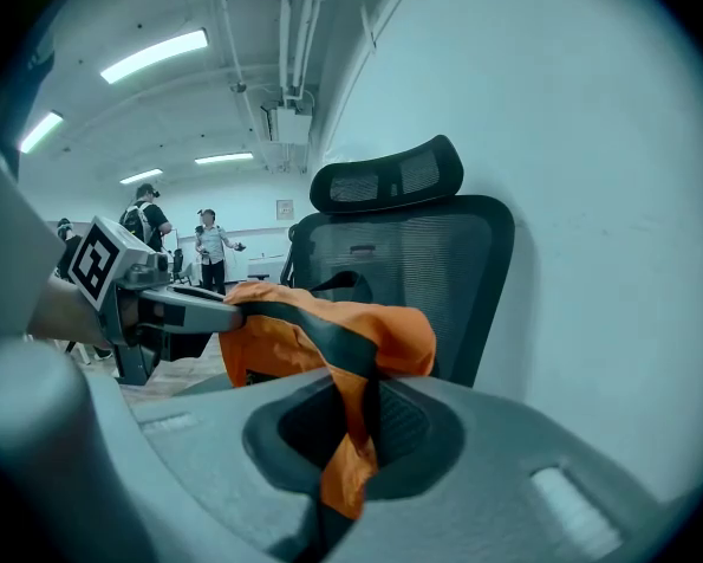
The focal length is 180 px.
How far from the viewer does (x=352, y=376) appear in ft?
0.299

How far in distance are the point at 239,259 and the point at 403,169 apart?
17.245ft

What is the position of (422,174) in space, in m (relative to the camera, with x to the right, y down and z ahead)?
(0.150, -0.229, 0.328)

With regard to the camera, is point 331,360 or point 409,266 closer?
point 331,360

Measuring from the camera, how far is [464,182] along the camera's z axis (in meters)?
0.377

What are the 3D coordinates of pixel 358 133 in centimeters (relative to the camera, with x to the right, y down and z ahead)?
(4.2, -101.6, 100.3)

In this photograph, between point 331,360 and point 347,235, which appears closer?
point 331,360

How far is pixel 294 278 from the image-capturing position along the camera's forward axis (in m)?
0.512

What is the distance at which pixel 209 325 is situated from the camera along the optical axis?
0.475 feet

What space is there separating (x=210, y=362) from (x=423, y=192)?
2045 millimetres

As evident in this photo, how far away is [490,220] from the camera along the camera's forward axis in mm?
274

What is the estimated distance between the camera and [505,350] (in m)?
0.317

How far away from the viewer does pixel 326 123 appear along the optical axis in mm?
1889

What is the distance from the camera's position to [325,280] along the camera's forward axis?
0.476 m

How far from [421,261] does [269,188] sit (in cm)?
527.2

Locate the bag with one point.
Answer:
[332,336]

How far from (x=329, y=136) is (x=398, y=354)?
101.51 inches

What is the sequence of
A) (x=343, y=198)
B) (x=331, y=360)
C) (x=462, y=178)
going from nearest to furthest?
1. (x=331, y=360)
2. (x=462, y=178)
3. (x=343, y=198)
